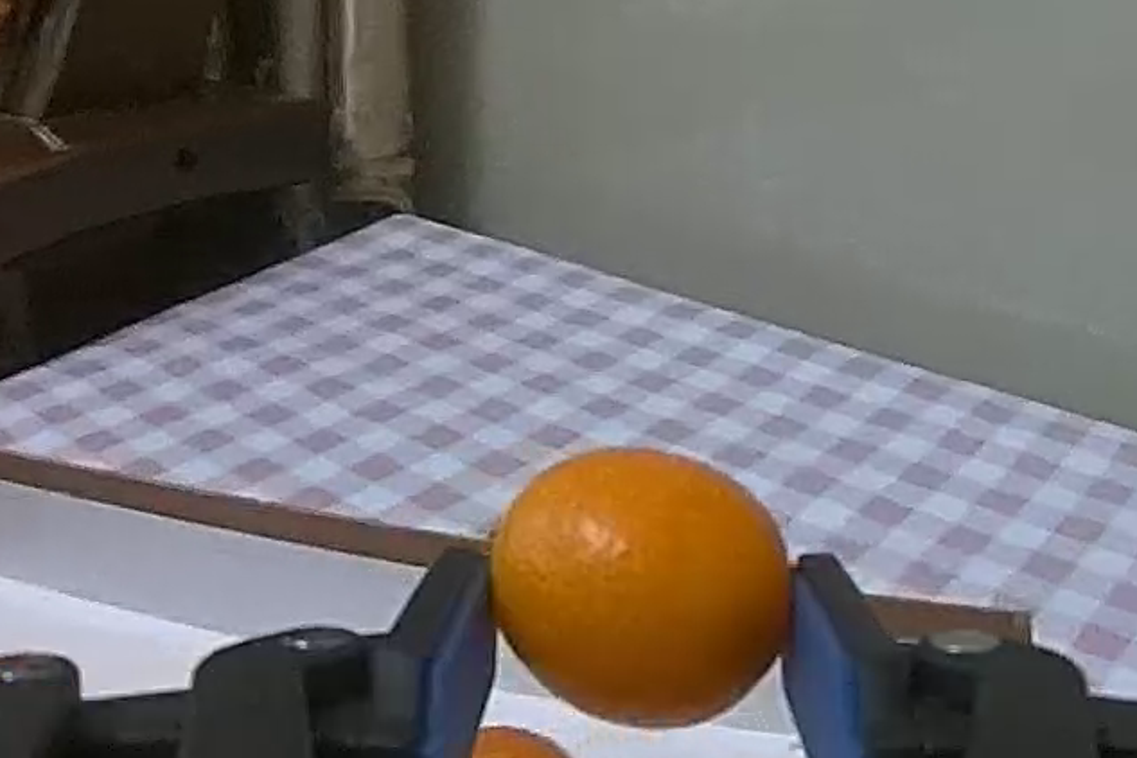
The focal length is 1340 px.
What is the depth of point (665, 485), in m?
0.142
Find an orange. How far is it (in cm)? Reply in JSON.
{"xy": [638, 568], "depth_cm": 13.4}
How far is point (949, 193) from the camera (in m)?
0.563
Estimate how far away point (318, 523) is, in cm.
33.8
